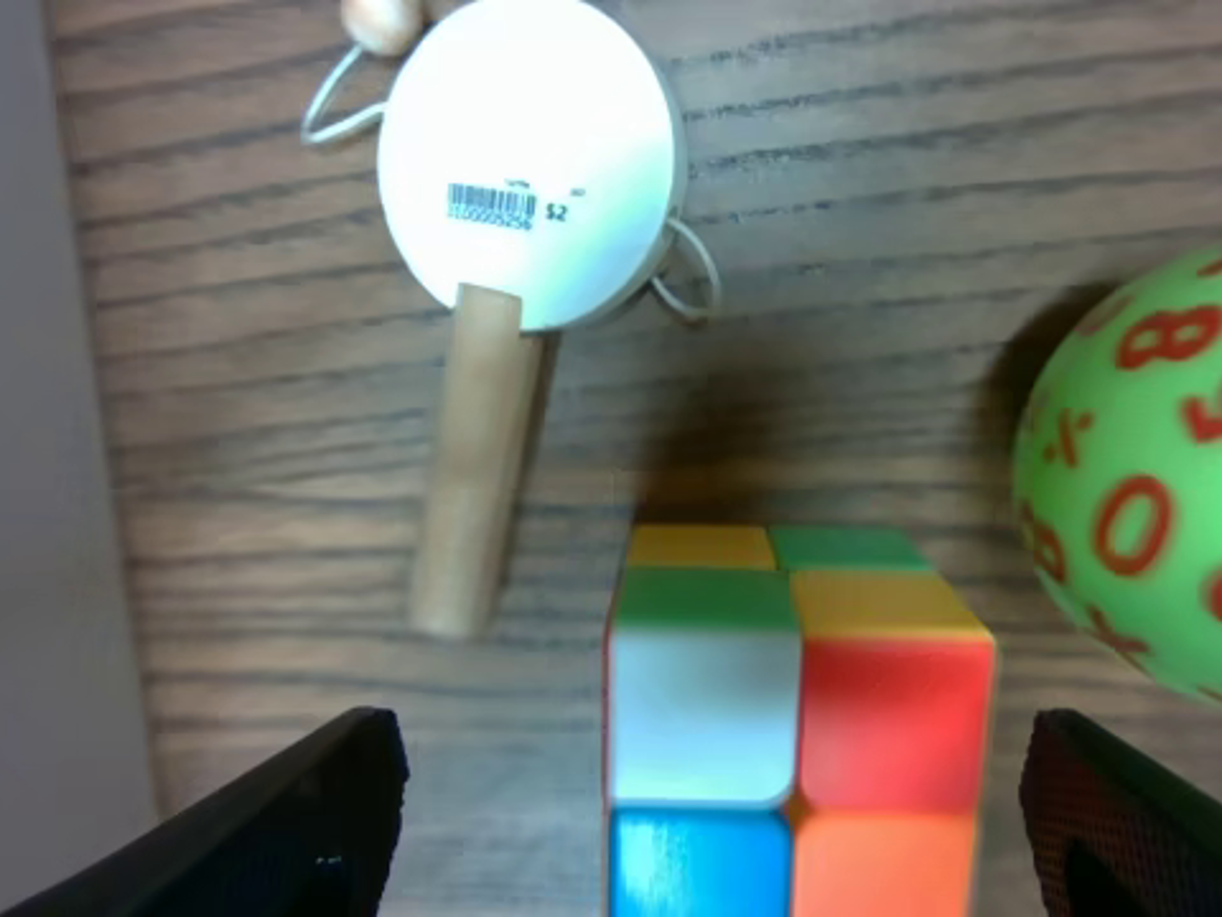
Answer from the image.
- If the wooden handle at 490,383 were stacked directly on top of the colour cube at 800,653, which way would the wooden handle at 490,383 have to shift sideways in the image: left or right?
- right
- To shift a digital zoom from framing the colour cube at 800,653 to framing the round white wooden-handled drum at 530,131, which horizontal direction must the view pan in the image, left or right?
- left
